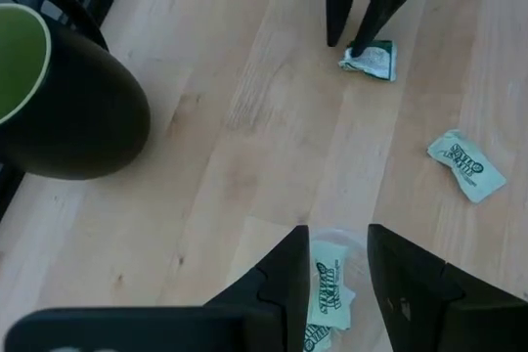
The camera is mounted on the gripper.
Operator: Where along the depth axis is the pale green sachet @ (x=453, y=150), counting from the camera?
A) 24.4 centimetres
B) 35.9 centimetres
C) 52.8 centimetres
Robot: A)
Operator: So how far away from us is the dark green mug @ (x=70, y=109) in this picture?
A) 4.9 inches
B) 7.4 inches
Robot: B)
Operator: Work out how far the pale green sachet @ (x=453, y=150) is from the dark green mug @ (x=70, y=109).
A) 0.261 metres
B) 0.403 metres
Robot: A)
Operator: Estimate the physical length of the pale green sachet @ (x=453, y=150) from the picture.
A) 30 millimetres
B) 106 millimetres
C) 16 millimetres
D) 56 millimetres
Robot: D)
